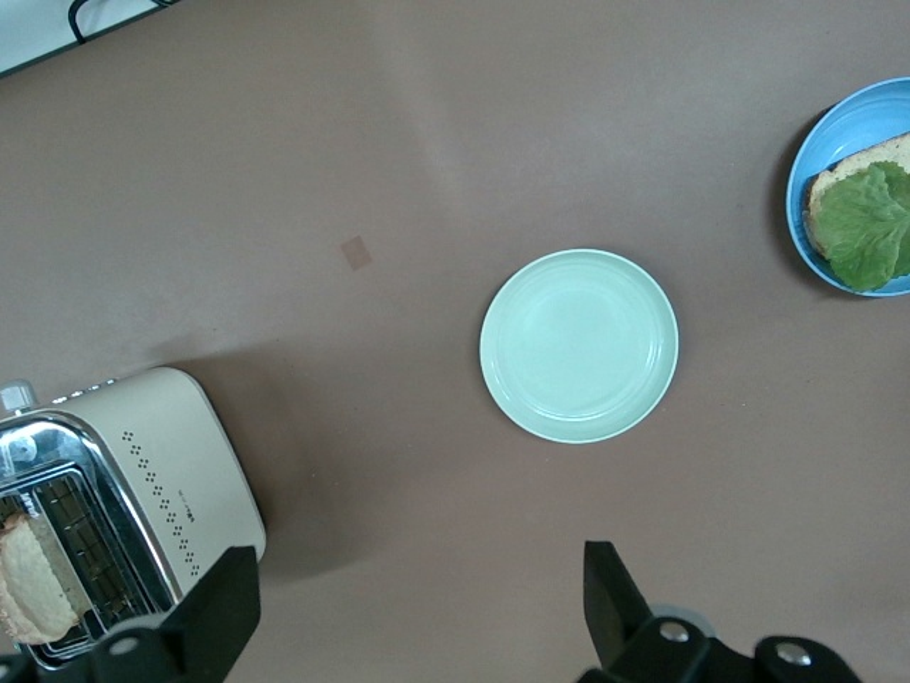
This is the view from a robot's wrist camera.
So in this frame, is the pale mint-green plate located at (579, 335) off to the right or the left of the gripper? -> Right
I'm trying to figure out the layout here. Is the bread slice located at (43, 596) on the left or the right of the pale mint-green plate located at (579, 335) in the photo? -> Left
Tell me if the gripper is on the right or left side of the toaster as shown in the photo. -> Right
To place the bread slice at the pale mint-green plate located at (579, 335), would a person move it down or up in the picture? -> Up
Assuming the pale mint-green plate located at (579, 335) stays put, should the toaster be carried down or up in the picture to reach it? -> Up
